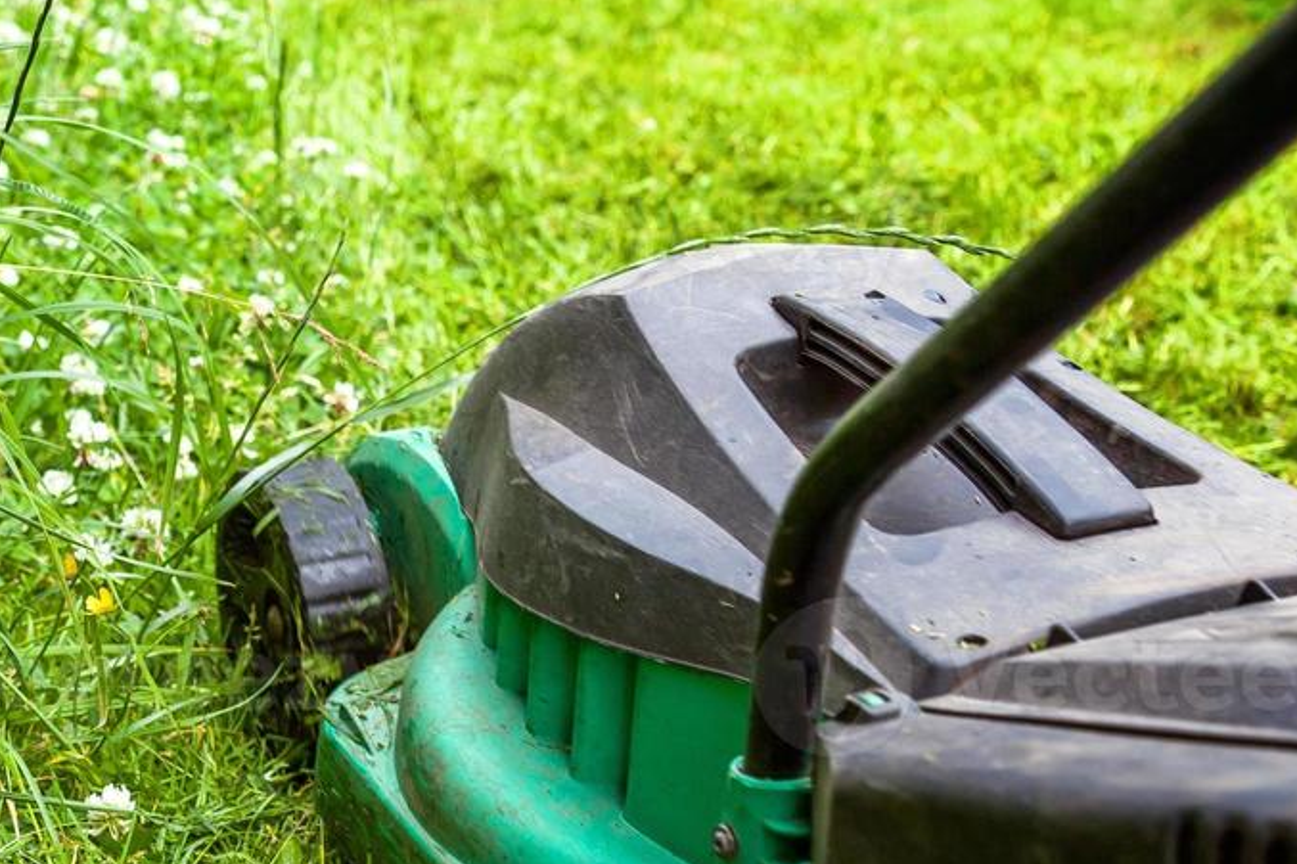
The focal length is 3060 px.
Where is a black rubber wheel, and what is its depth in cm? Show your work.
Pixel: (305, 591)
Opposite edges: (301, 742), (307, 458)
Size in pixels = √((307 − 301)² + (742 − 458)²) = 284 px
Actual size ≈ 12.0 cm
Depth = focal length × actual size / size in pixels = 3060 × 12.0 / 284 = 129.3 cm
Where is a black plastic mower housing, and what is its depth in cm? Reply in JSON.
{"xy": [945, 552], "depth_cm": 95.2}
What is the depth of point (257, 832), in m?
1.251
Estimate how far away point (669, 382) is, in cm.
105.6
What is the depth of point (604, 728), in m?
1.052
